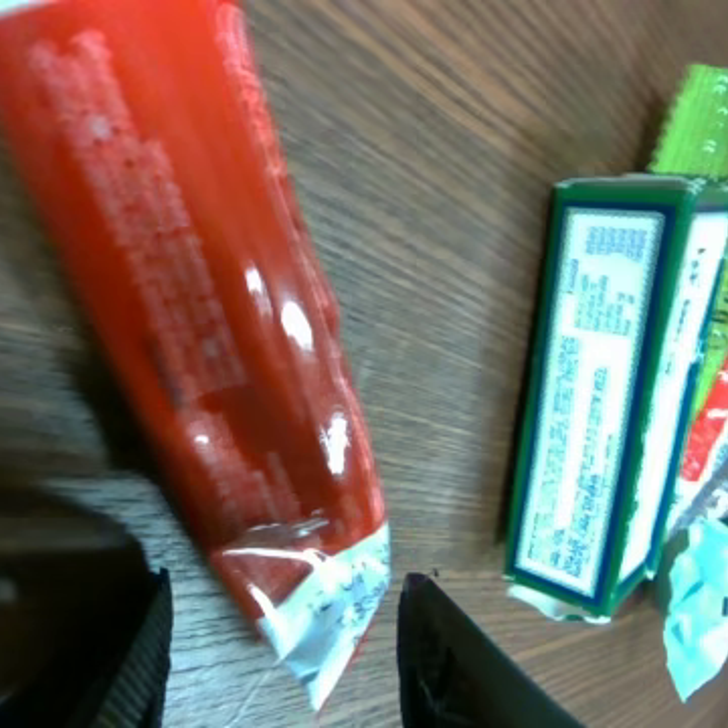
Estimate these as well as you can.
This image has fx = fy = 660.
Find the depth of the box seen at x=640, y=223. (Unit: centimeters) 12.4 centimeters
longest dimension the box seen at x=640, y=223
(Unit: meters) 0.093 meters
